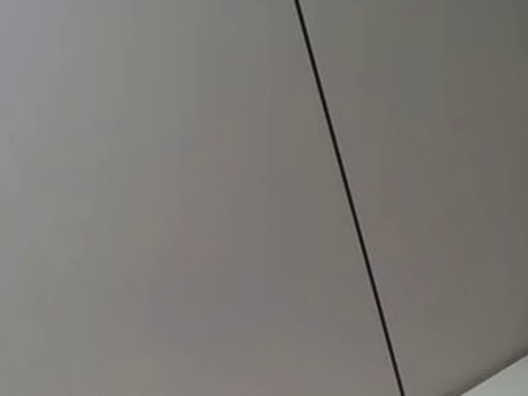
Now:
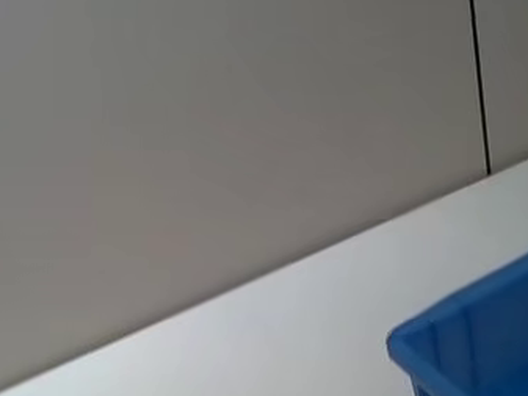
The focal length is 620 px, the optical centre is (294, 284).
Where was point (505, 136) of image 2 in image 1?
[421, 384]
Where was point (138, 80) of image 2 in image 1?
[36, 382]
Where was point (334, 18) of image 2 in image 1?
[237, 299]
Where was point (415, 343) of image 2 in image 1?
out of view
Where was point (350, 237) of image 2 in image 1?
out of view
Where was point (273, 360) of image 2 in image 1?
out of view
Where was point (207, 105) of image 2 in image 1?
out of view
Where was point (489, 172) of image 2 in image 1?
out of view
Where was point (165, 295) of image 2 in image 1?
out of view
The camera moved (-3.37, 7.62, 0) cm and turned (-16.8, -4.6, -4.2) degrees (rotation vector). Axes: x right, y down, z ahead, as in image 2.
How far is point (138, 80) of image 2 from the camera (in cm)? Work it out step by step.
Match in image 1: (36, 382)
Lens distortion: small
Corrected for the turn = (36, 382) rotated by (16.8, 4.6, 4.2) degrees = (93, 182)
Shift in y = 182 − 80 = 102 px
Pixels from centre = 182 − 284 = -102 px
Depth = (focal length × move down − pixels from centre × move ahead) / shift = (620 × 7.62 − (-102) × 0) / 102 = (4724.4 − 0) / 102 = 4724.4 / 102 = 46.3 cm
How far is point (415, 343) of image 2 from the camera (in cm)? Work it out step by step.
Match in image 1: out of view, so can't triangulate
Depth by eye ≈ 33.2 cm
